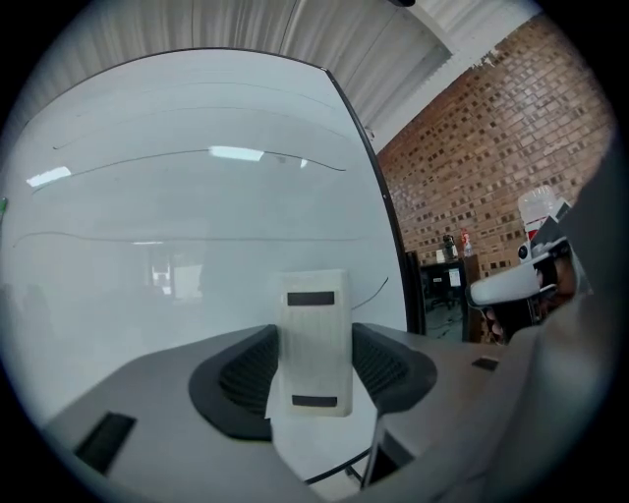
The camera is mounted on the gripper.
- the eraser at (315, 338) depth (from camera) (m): 0.087
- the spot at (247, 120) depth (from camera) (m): 0.150
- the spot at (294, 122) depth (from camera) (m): 0.180
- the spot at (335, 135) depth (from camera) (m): 0.209
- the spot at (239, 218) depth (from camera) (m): 0.125
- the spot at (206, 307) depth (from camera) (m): 0.099
